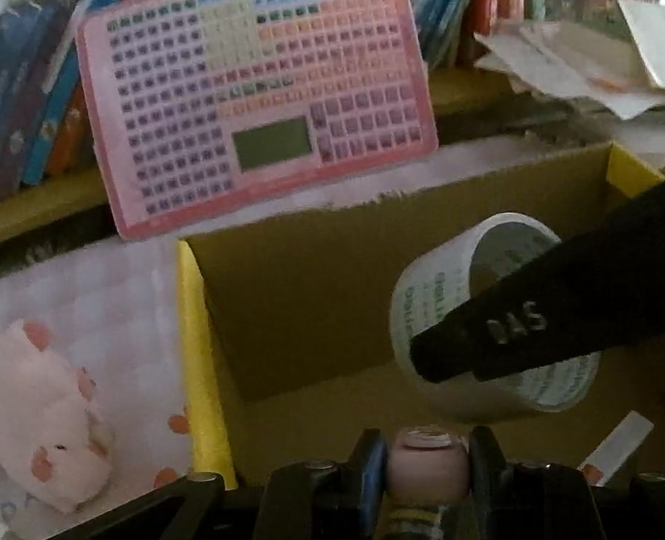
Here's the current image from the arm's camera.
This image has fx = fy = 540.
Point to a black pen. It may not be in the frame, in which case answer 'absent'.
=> absent
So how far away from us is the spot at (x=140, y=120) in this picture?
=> 443 mm.
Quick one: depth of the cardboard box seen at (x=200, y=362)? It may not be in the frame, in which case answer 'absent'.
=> 179 mm.
